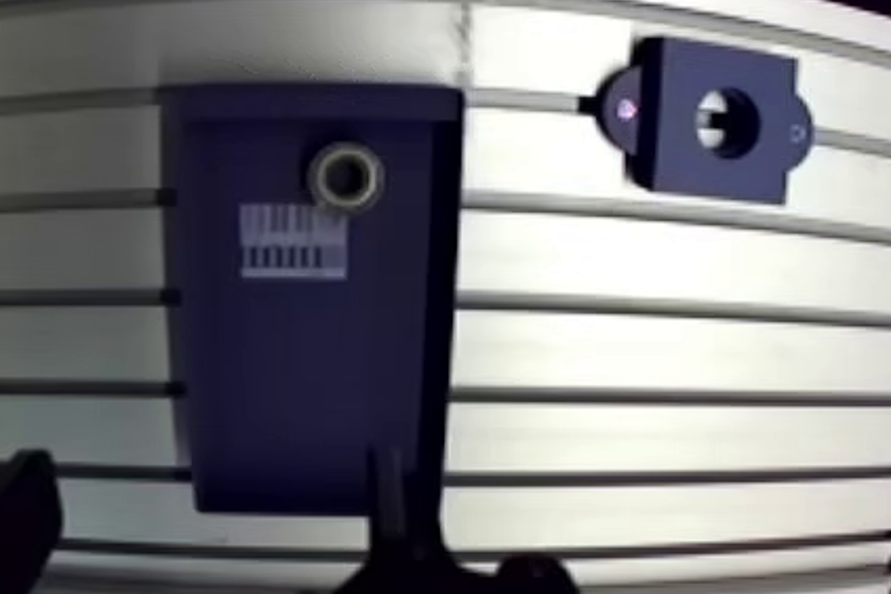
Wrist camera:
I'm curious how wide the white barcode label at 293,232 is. 0.035 metres
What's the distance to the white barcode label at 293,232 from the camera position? 0.376 metres
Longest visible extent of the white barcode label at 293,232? 0.050 metres
